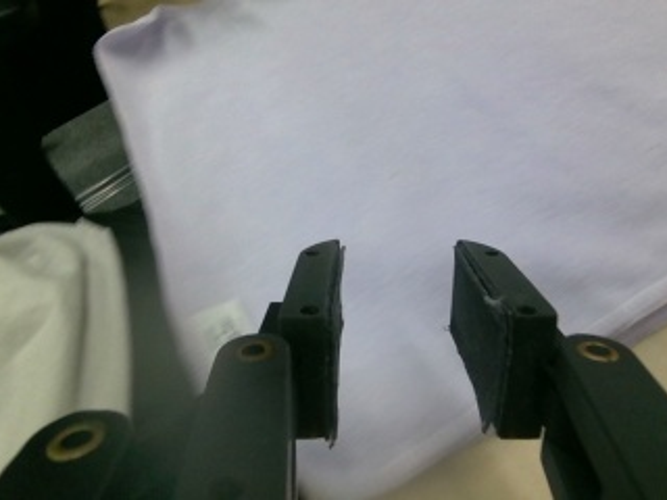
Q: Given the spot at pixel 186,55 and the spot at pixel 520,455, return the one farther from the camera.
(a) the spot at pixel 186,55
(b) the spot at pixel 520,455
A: a
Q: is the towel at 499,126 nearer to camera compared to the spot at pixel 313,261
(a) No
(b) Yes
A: a
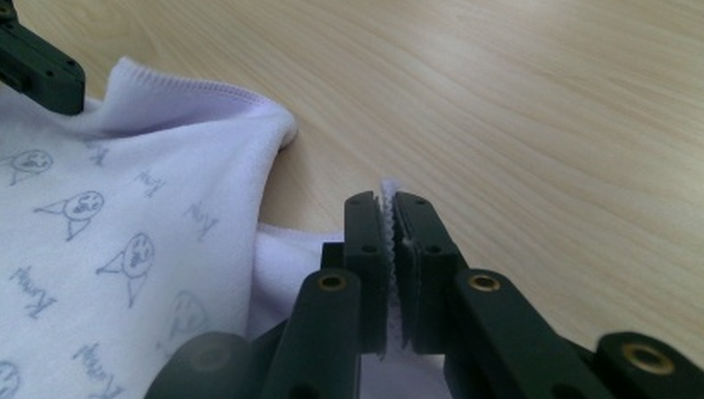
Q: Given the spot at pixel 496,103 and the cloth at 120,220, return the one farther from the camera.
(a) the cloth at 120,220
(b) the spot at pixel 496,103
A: b
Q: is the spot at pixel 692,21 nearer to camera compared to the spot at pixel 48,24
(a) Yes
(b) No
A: a
